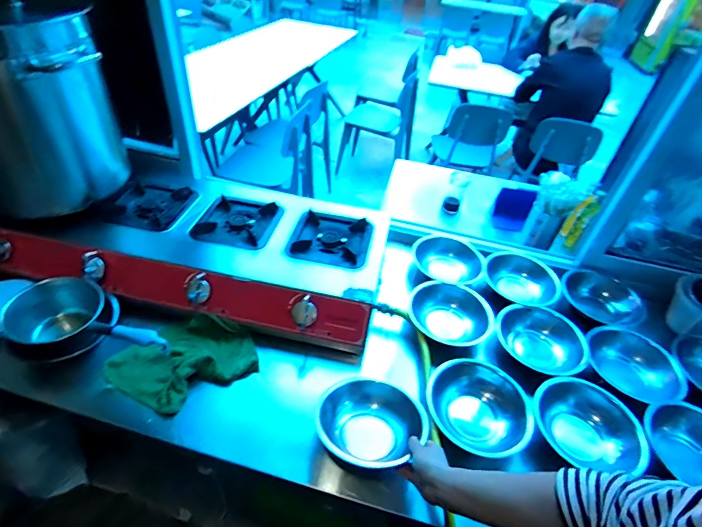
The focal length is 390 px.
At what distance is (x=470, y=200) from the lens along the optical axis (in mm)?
1362

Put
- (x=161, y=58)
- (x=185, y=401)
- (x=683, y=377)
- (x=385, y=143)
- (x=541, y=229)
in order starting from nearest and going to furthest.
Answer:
(x=185, y=401)
(x=683, y=377)
(x=161, y=58)
(x=541, y=229)
(x=385, y=143)

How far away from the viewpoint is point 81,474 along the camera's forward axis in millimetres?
1226

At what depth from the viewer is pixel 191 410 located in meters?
0.70

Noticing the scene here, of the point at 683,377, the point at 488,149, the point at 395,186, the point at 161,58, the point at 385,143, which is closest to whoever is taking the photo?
the point at 683,377

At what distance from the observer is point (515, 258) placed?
1.03 meters

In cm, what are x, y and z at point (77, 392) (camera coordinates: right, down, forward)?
(-48.3, 22.8, 69.6)

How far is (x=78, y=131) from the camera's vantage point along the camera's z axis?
0.83 metres

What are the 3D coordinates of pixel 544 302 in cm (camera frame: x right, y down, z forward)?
(45.0, 9.1, 91.6)

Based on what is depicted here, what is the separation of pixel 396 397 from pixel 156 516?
39.43 inches

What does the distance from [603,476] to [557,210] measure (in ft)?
2.78

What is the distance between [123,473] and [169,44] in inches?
50.00

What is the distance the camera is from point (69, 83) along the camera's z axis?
0.79 meters

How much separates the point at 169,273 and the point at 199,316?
113 mm

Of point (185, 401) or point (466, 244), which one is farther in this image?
point (466, 244)

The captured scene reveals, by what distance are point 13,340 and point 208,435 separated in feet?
1.24

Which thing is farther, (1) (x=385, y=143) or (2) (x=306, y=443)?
(1) (x=385, y=143)

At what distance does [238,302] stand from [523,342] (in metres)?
0.63

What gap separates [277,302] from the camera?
799mm

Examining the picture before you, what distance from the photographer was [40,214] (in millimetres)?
822

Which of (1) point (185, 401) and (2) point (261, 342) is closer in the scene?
(1) point (185, 401)

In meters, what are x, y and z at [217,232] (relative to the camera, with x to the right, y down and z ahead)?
(-0.305, -0.071, 0.899)

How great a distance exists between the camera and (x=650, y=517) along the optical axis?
0.29 meters
